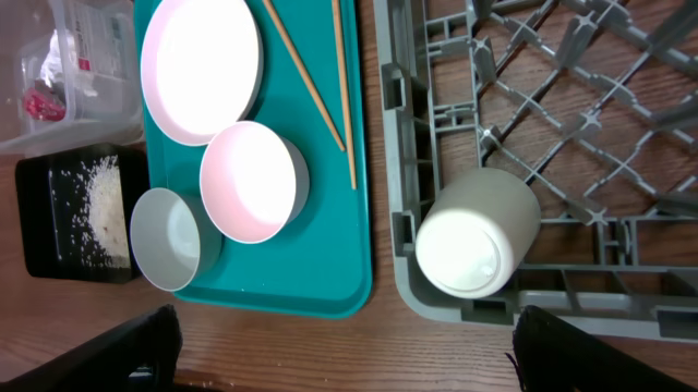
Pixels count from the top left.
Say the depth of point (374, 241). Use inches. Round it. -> Approx. 14 inches.
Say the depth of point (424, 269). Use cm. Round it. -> Approx. 21 centimetres.
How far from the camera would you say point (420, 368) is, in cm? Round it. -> Approx. 34 centimetres.
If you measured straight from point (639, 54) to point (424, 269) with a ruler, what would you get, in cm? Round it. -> Approx. 22 centimetres.
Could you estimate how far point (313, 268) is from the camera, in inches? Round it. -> Approx. 15 inches.
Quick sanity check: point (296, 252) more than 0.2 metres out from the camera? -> Yes.
